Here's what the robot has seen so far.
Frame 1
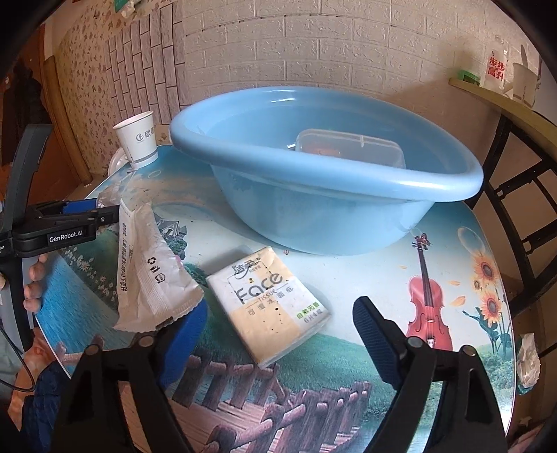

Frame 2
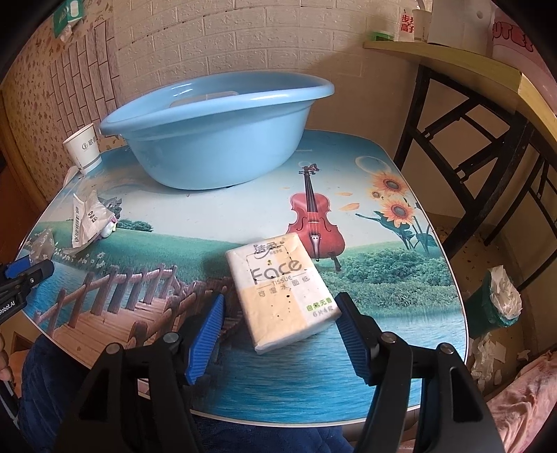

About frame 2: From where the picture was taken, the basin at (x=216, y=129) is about 5.1 inches away.
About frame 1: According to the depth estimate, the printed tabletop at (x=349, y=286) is 5.6 inches from the camera.
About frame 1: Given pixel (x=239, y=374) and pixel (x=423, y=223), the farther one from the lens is pixel (x=423, y=223).
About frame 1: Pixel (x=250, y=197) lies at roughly 4.7 inches from the camera.
